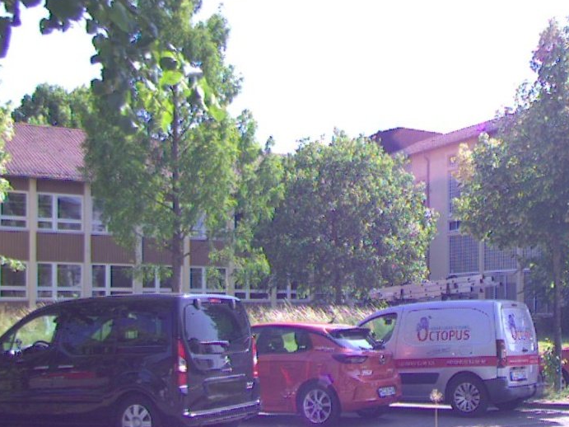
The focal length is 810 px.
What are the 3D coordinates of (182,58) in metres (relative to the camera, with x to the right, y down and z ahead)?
(-0.40, -0.59, 3.38)

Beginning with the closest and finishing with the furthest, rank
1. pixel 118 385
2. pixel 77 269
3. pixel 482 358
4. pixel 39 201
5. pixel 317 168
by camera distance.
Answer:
1. pixel 118 385
2. pixel 482 358
3. pixel 317 168
4. pixel 77 269
5. pixel 39 201

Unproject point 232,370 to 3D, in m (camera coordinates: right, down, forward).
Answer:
(-0.62, 1.85, 9.91)

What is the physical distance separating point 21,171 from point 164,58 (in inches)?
1723

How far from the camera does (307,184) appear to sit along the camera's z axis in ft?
113

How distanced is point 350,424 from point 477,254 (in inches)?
1641

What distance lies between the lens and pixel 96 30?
3169 mm

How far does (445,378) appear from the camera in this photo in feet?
40.0

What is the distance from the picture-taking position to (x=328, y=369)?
10.8 m

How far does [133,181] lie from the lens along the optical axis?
2709cm

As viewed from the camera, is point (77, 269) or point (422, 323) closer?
point (422, 323)

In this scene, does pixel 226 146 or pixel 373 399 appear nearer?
pixel 373 399

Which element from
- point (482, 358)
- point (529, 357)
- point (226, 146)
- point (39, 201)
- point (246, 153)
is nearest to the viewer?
point (482, 358)

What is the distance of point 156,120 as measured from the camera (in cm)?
476

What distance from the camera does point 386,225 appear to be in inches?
1334

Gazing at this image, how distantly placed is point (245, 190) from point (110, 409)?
2026cm

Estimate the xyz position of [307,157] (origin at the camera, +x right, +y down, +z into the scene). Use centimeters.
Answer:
(111, -232, 3637)

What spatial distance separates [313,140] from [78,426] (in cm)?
2684

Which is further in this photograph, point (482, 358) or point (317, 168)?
point (317, 168)

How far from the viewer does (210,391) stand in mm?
9638

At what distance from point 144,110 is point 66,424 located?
283 inches

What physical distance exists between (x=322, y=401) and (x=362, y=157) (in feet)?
84.3

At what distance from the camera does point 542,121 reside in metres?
13.7
